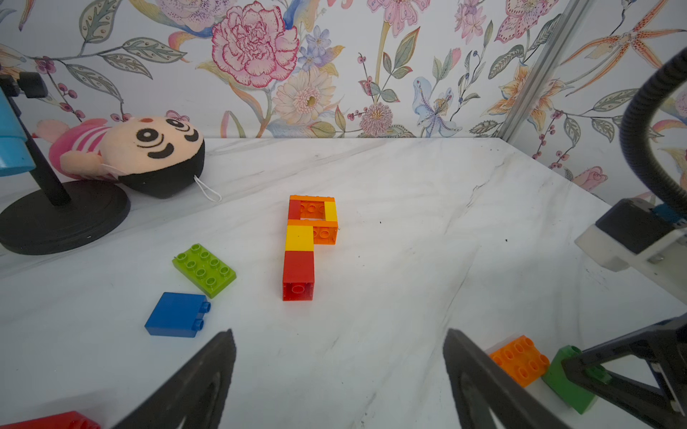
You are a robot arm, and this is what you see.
Which edge of the blue brick located at (175, 319), right or left as the camera sees it, should a person grab to hold it at the end nearest the gripper?
a. right
b. left
a.

Where, right or left, would the small green brick located at (211, 274) be in a left-right mirrored copy of the picture?
a. right
b. left
a.

When adding a border on one side to centre the plush doll, which side gets the border, left or right?
a. right
b. left
b.

If the items were numbered upward starting from the bottom of the picture, which of the blue brick located at (175, 319) or the plush doll gets the larger number?
a. the plush doll
b. the blue brick
a.

